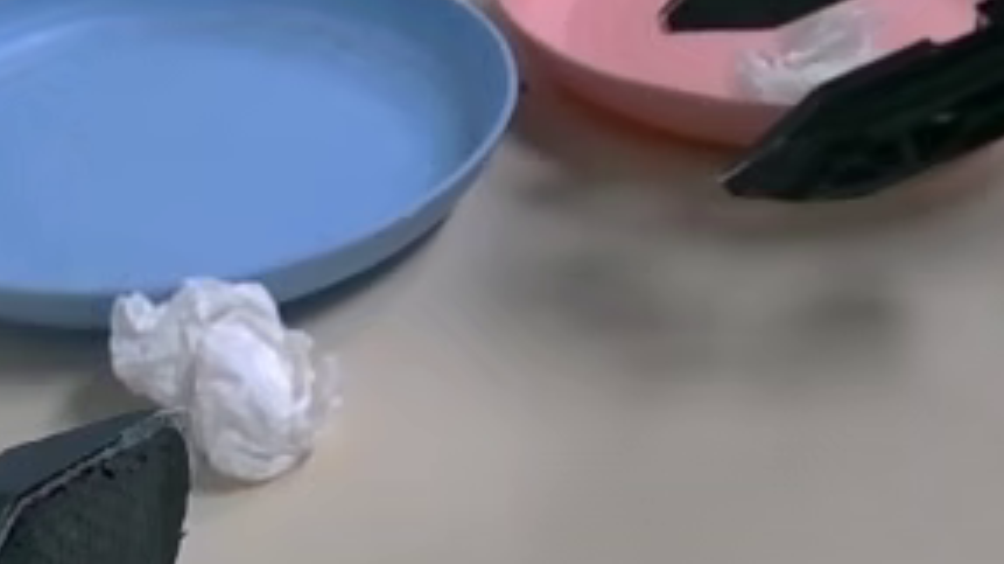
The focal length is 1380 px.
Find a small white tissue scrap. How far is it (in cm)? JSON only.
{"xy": [208, 348], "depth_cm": 29.2}
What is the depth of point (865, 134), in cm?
31.5
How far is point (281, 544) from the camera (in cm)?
27.9
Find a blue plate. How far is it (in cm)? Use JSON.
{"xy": [75, 138], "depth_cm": 40.3}
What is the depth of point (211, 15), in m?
0.462
